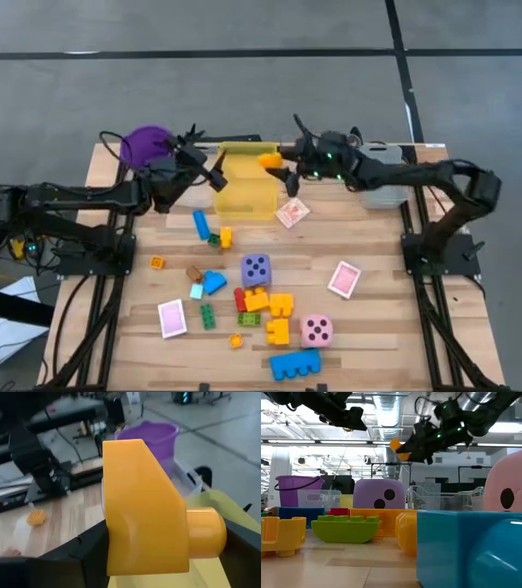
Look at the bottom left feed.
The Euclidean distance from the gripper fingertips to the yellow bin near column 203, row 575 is 8.7 in.
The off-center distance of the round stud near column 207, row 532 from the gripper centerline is 0.7 in right.
